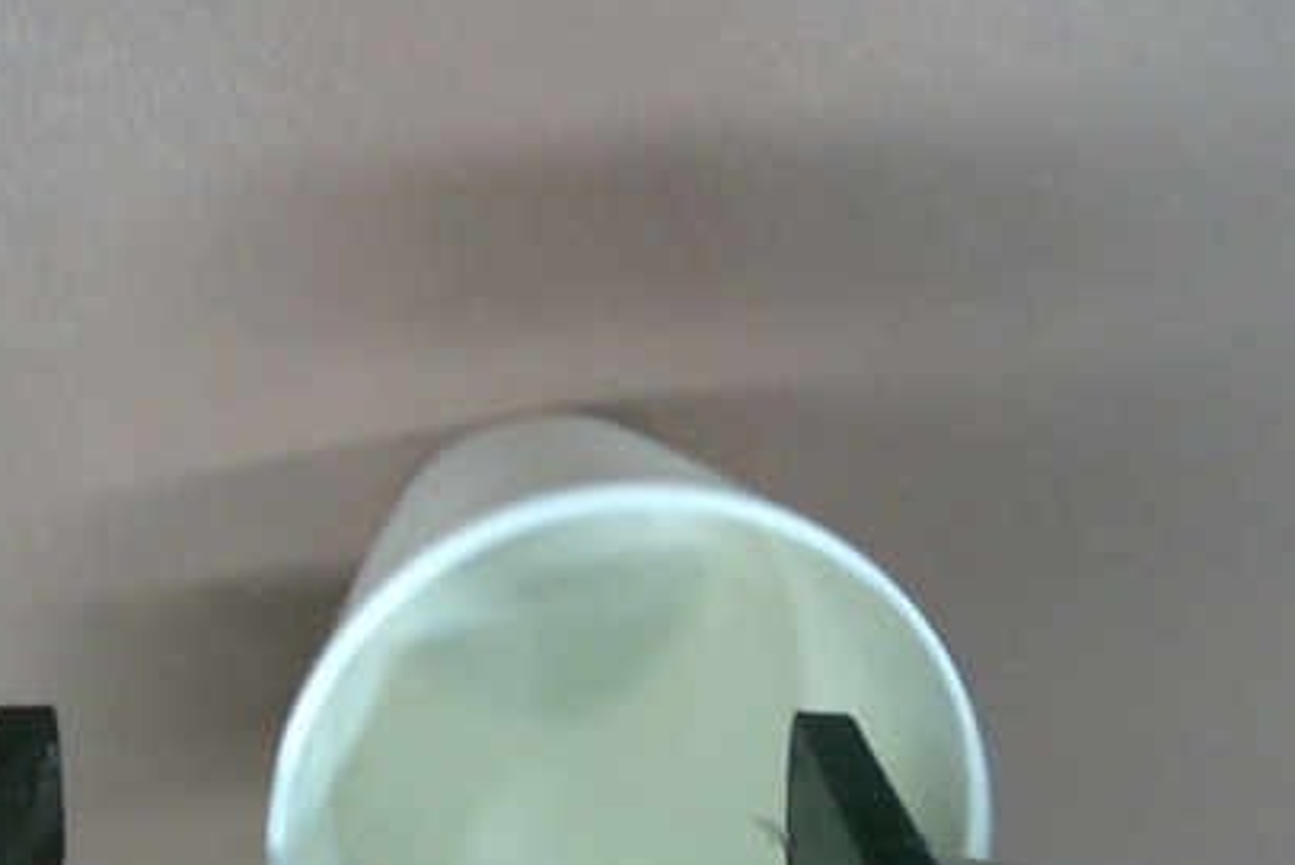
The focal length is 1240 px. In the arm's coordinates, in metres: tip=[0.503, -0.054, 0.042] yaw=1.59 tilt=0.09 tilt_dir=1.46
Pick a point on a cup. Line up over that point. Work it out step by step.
Cup: pixel (531, 783)
Going straight down, the gripper lands at: (416, 672)
Offset right in the picture ≈ 0.018 m
Offset up in the picture ≈ -0.015 m
Picture right, in the arm's axes = (cos(yaw), sin(yaw)) = (cos(1.59), sin(1.59)) = (-0.019, 1.000)
Picture up, in the arm's axes = (-sin(yaw), cos(yaw)) = (-1.000, -0.019)
Move = offset right * picture right + offset up * picture up = 0.018 * (-0.019, 1.000) + (-0.015) * (-1.000, -0.019) = (0.015, 0.018) m
Target = tip + move = (0.503, -0.054) + (0.015, 0.018) = (0.518, -0.036) m
Distance to move = sqrt(0.015^2 + 0.018^2) = 0.023 m
Lined up already (within 0.02 m)? 0.023 >= 0.02, so no
